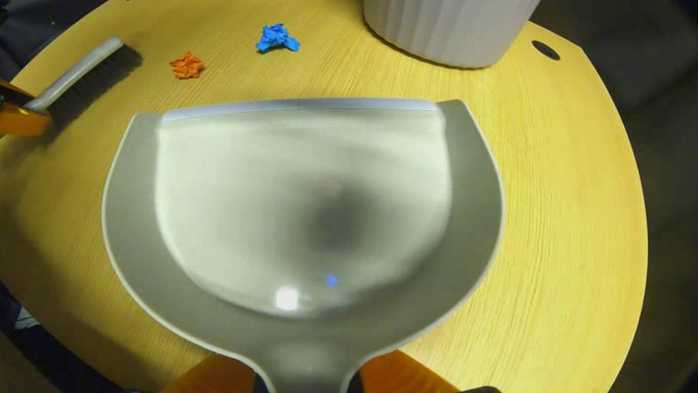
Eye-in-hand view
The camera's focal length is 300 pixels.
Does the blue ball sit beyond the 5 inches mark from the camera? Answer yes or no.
Yes.
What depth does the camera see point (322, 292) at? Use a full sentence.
The photo places point (322, 292) at a depth of 5.8 inches.
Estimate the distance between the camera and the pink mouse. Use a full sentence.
I can't spot any pink mouse.
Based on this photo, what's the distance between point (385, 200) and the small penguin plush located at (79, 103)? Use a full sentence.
I'd need a view that shows the small penguin plush, and this one doesn't.
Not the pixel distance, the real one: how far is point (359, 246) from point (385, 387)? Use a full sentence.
The vector from point (359, 246) to point (385, 387) has a length of 3.4 inches.
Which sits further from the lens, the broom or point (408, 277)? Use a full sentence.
Of point (408, 277) and the broom, the more distant from the viewpoint is the broom.
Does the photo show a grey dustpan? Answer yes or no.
Yes.
